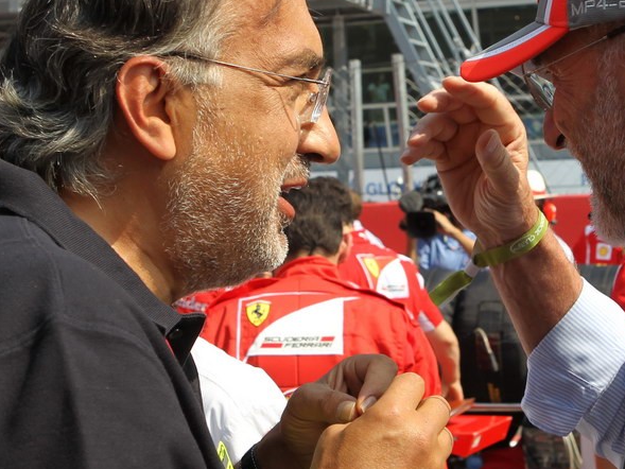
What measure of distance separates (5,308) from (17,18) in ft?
2.12

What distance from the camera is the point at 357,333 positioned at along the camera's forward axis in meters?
3.98

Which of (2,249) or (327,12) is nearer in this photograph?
(2,249)

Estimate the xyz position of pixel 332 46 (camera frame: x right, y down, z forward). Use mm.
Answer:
(295, -2720, 16201)

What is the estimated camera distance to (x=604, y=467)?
4.43 m

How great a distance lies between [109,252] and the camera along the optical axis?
1.41 meters

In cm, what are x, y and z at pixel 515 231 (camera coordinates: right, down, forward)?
(37, 0, 204)

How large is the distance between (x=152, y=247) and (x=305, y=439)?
447 mm

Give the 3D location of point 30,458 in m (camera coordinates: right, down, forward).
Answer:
(-0.27, 0.22, 1.15)

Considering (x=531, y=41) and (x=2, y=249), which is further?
(x=531, y=41)

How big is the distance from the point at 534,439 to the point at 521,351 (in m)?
0.46

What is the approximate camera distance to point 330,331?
3984mm

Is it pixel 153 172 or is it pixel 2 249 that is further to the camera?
pixel 153 172

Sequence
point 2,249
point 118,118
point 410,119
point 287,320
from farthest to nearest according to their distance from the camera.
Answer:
point 410,119, point 287,320, point 118,118, point 2,249

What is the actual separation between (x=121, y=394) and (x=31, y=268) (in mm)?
169

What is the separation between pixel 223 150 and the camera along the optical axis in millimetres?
1607

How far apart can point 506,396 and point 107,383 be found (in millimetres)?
4947

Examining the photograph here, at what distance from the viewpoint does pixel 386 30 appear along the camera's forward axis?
2226 cm

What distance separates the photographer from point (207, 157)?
159cm

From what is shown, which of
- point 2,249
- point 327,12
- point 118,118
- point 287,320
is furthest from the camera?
point 327,12

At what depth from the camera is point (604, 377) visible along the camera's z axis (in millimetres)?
1978

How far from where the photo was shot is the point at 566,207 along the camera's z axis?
9952 mm

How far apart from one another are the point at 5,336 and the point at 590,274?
5.59 m
